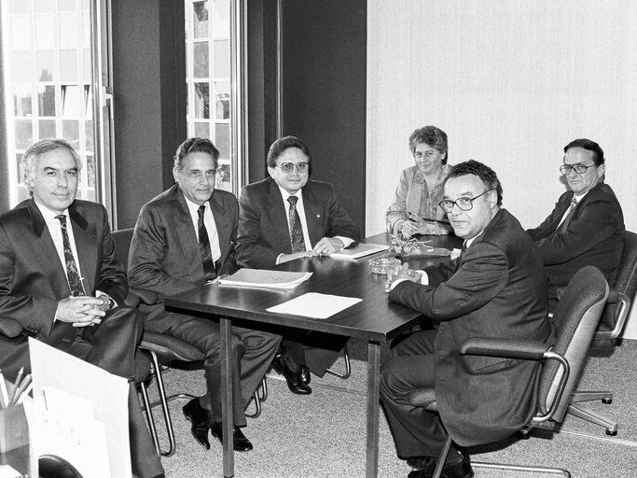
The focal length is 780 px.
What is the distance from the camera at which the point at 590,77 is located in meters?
5.88

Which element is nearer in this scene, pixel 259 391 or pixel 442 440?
pixel 442 440

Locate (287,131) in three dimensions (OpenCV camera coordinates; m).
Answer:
(-0.27, -0.93, 6.75)

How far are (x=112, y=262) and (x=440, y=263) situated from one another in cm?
174

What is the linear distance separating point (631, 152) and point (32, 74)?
4.20 m

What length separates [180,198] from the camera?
4.29 metres

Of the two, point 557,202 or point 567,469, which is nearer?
point 567,469

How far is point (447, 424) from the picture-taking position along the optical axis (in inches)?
122

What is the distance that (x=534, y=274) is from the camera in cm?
327

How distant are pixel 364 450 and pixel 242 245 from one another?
145 centimetres

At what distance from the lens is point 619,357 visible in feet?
18.8

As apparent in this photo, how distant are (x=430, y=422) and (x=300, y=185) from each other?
6.13 feet

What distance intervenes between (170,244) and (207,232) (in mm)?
268

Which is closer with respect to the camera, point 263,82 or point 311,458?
point 311,458

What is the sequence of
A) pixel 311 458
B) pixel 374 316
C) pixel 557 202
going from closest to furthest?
1. pixel 374 316
2. pixel 311 458
3. pixel 557 202

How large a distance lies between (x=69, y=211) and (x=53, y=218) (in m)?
0.11

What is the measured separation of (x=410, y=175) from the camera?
5797mm

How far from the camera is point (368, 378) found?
3211mm

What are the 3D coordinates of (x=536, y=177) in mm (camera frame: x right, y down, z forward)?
(1709, -478, 6121)

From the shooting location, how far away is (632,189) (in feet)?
19.1

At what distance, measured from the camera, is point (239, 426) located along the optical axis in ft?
12.7

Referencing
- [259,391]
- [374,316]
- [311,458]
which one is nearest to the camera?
[374,316]

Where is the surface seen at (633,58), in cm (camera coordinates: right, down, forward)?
(231, -132, 573)
